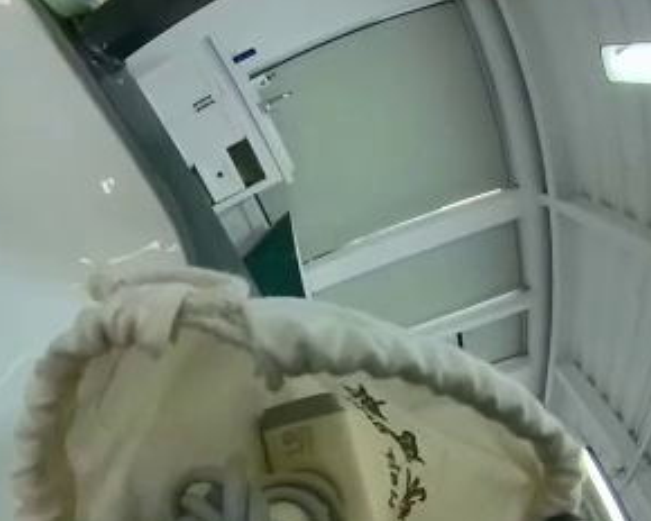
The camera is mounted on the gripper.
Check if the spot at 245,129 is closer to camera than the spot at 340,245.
Yes
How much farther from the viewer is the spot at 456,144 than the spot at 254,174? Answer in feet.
2.2 ft
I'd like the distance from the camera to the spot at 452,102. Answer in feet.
8.9 ft
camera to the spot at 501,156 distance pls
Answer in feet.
9.6 ft
